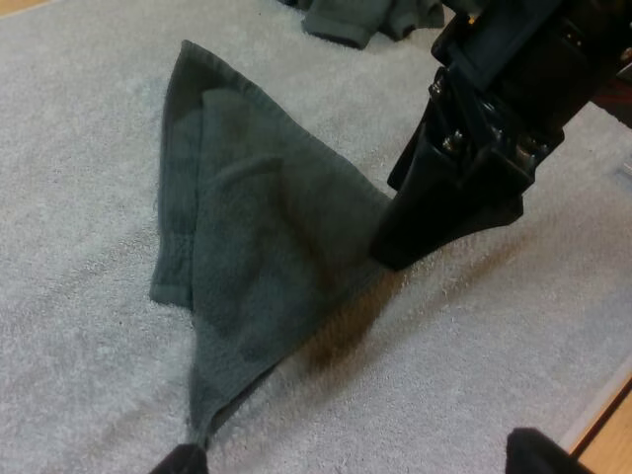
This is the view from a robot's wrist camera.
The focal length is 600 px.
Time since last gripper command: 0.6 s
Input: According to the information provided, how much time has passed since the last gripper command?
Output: 0.6 seconds
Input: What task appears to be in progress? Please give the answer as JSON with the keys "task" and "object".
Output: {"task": "manipulating, possibly folding", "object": "dark grey-green cloth"}
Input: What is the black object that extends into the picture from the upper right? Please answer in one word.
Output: Gripper
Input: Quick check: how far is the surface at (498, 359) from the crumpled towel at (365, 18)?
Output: 39.6 centimetres
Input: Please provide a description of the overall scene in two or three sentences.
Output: A black robotic arm reaches in from the upper right and its end touches or holds a dark grey-green cloth. The cloth lies on a pale, towel-like covering, with wood visible at the edges. Another dark cloth is partly visible at the top, and dark tips appear along the bottom edge.
